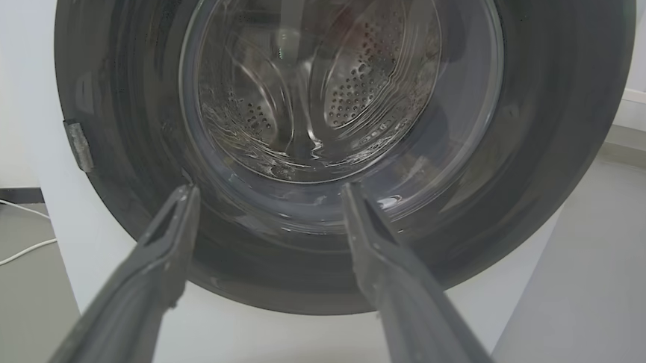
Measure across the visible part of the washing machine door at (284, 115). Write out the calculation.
Actual size ~ 49.2 cm
Edge pixels: (63, 115), (615, 115)
Size in the image = 615 - 63 = 552 px
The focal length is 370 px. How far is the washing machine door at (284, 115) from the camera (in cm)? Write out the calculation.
Distance = focal length * actual size / size in the image = 370 * 49.2 / 552 = 33.0 cm
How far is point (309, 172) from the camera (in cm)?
45.2
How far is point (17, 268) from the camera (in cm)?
83.4
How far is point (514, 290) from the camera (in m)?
0.516
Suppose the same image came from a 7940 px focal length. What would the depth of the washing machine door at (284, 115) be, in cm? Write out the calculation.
Distance = focal length * actual size / size in the image = 7940 * 49.2 / 552 = 707.7 cm
